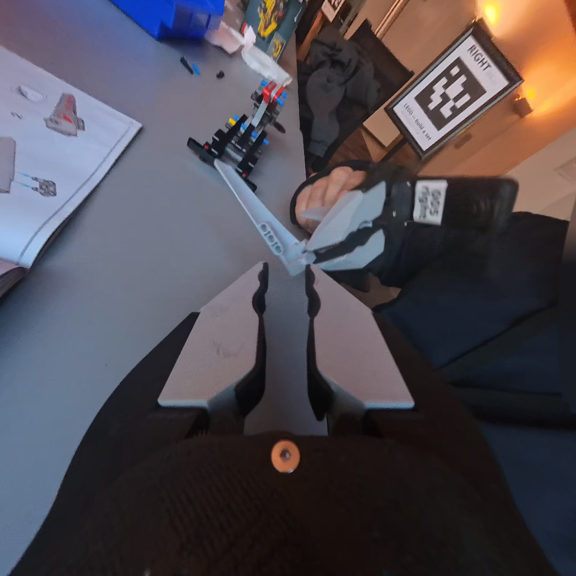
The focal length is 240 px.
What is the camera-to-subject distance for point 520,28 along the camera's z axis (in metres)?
3.982

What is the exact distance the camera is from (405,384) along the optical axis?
6.8 centimetres

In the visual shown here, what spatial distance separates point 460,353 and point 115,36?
56.3 centimetres

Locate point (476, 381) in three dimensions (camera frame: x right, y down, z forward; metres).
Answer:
(0.189, 0.094, 0.242)

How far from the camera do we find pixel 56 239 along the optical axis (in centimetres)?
15.5

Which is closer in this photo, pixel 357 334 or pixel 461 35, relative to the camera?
pixel 357 334

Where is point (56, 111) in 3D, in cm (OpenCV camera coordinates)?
(-19.2, -14.6, 20.0)

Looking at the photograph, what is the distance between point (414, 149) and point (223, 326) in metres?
1.071

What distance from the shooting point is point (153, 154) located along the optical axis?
24.2cm

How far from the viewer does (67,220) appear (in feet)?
0.535

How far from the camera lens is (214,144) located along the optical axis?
0.293m

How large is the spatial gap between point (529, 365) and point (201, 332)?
0.295 m

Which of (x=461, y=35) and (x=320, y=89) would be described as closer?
(x=461, y=35)

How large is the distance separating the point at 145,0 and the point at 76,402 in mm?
504

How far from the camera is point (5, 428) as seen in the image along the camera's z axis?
0.107 meters

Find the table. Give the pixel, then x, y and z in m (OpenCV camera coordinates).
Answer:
(124, 280), at (-0.113, -0.005, 0.167)

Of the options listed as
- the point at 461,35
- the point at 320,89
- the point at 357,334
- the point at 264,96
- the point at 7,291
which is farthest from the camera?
the point at 320,89

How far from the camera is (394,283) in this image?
16.86 inches
